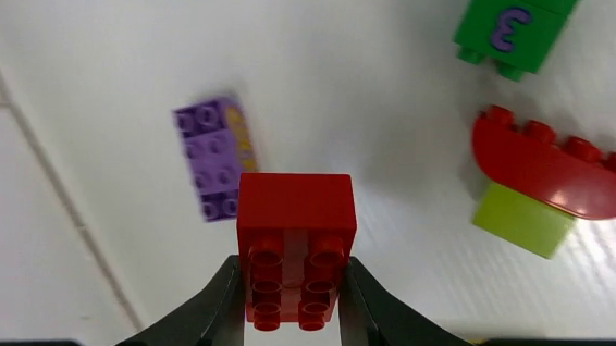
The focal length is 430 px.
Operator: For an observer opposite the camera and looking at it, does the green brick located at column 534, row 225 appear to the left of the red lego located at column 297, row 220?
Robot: Yes
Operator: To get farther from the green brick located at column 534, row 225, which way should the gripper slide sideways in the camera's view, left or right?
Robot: Left
